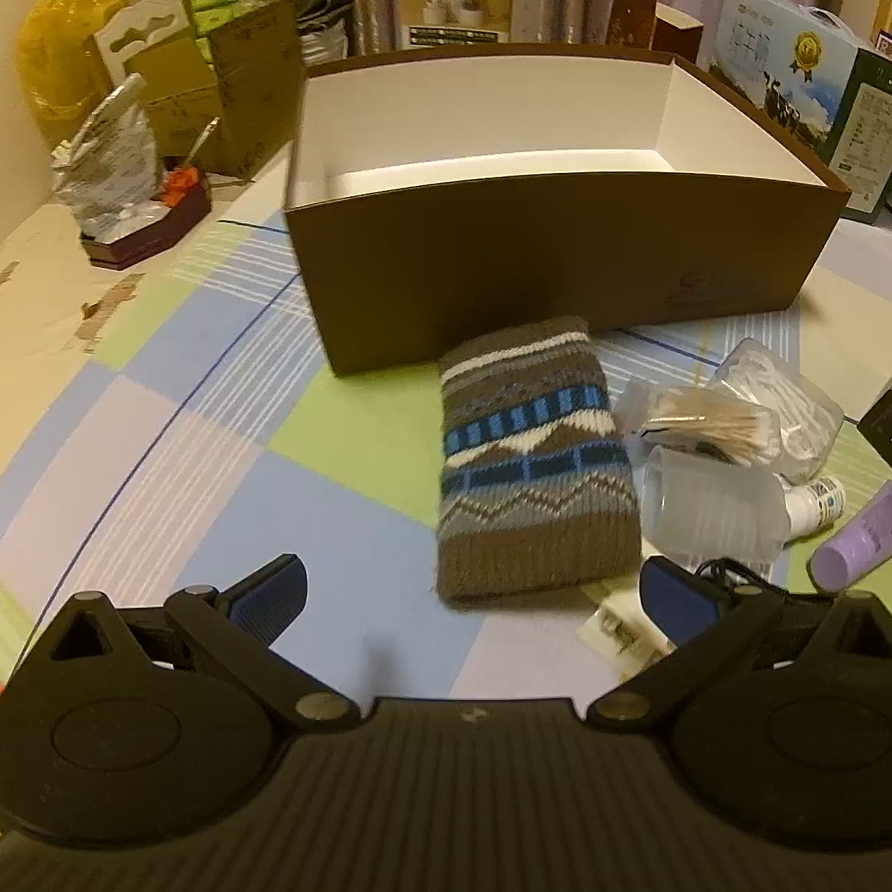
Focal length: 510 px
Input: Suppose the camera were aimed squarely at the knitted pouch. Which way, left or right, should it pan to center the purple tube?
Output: Right
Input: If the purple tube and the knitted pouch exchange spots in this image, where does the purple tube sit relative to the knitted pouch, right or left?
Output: Left
